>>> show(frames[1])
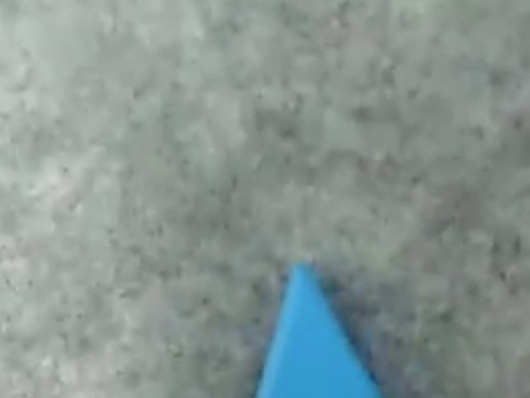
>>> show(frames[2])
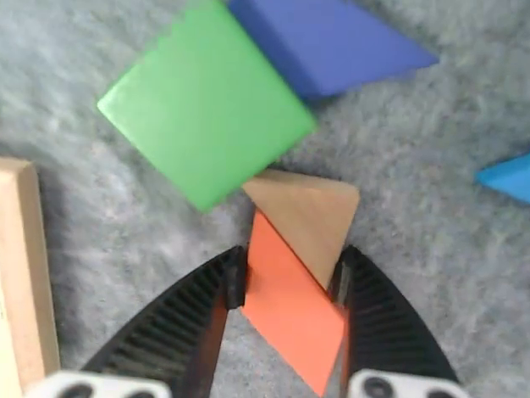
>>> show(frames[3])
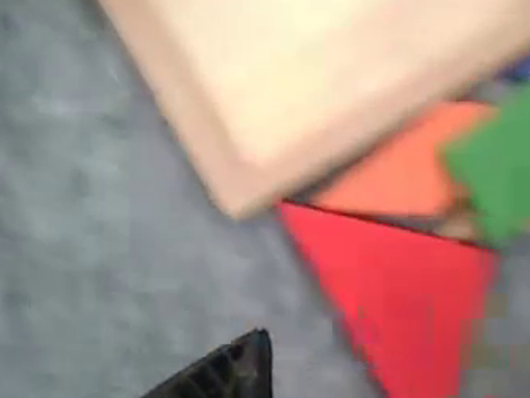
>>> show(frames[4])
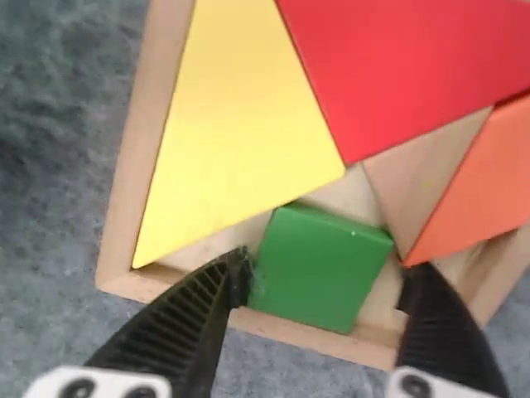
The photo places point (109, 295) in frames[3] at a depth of 20.7 cm.
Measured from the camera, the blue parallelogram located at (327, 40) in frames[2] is 8.3 cm away.
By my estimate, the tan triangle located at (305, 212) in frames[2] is 10.1 cm from the camera.
